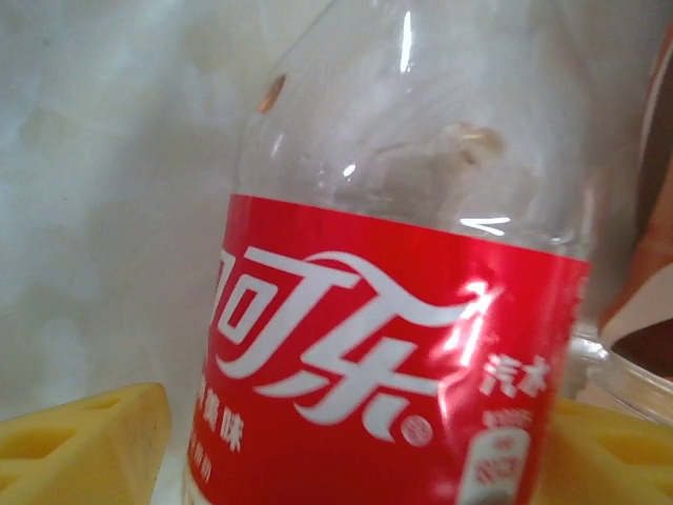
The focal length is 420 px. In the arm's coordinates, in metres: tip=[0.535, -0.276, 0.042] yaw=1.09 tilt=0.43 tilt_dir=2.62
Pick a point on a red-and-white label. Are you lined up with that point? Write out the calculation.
Red-and-white label: at (384, 363)
Going straight down, the gripper lands at: (331, 380)
Offset right in the picture: about 0.005 m
Offset up in the picture: about 0.023 m
Picture right, in the arm's axes = (cos(yaw), sin(yaw)) = (cos(1.09), sin(1.09)) = (0.462, 0.887)
Picture up, in the arm's axes = (-sin(yaw), cos(yaw)) = (-0.887, 0.462)
Move = offset right * picture right + offset up * picture up = 0.005 * (0.462, 0.887) + 0.023 * (-0.887, 0.462) = (-0.018, 0.015) m
Target = tip + move = (0.535, -0.276) + (-0.018, 0.015) = (0.517, -0.261) m
Distance to move = sqrt((-0.018)^2 + 0.015^2) = 0.023 m
Lined up (within 0.02 m)? 0.023 >= 0.02, so no
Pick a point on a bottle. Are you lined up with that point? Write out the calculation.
Bottle: at (428, 142)
Going straight down, the gripper lands at: (331, 380)
Offset right in the picture: about 0.025 m
Offset up in the picture: about 0.064 m
Picture right, in the arm's axes = (cos(yaw), sin(yaw)) = (cos(1.09), sin(1.09)) = (0.462, 0.887)
Picture up, in the arm's axes = (-sin(yaw), cos(yaw)) = (-0.887, 0.462)
Move = offset right * picture right + offset up * picture up = 0.025 * (0.462, 0.887) + 0.064 * (-0.887, 0.462) = (-0.045, 0.052) m
Target = tip + move = (0.535, -0.276) + (-0.045, 0.052) = (0.490, -0.224) m
Distance to move = sqrt((-0.045)^2 + 0.052^2) = 0.069 m
Lined up (within 0.02 m)? 0.069 >= 0.02, so no
